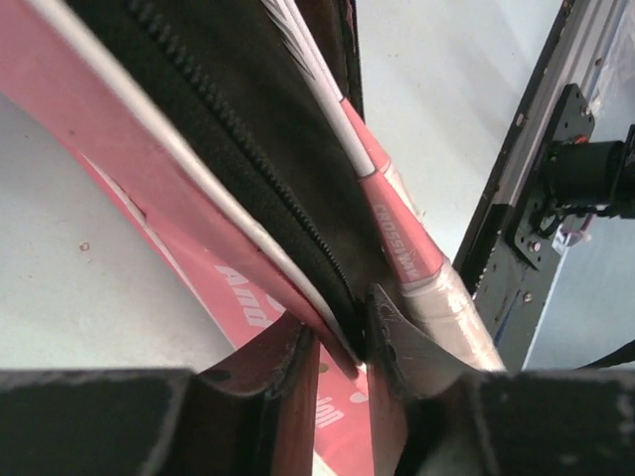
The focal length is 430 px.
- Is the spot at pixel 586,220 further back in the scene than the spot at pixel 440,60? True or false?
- True.
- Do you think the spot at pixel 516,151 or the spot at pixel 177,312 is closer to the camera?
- The spot at pixel 177,312.
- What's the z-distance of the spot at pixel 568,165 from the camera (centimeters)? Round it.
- 40 cm.
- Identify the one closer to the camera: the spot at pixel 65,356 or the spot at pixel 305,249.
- The spot at pixel 305,249.
